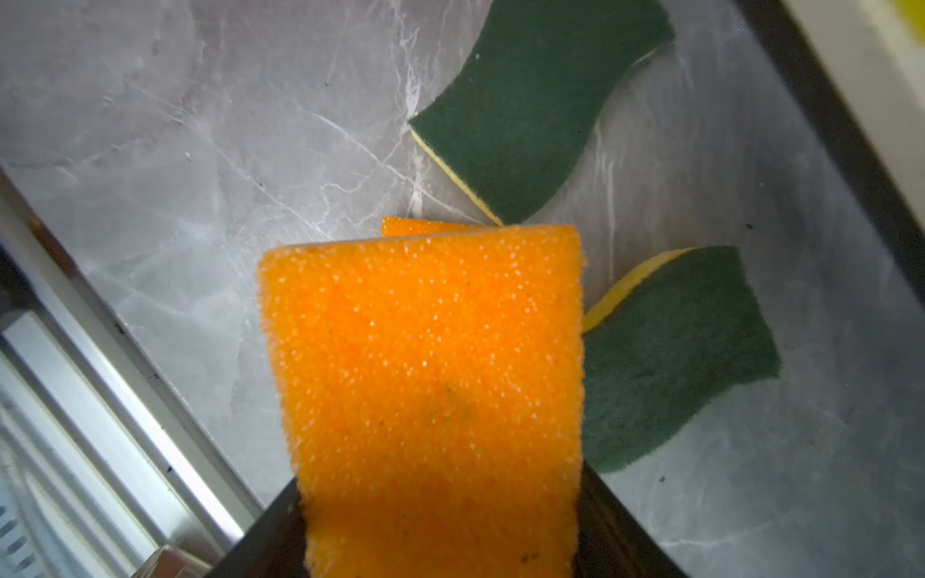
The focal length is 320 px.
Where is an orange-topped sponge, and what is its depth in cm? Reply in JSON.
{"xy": [425, 334], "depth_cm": 6.6}
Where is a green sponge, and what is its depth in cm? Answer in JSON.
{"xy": [506, 127], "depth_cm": 14.6}
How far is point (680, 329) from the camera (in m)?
0.155
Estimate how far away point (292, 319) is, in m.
0.065
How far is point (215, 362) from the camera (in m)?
0.182
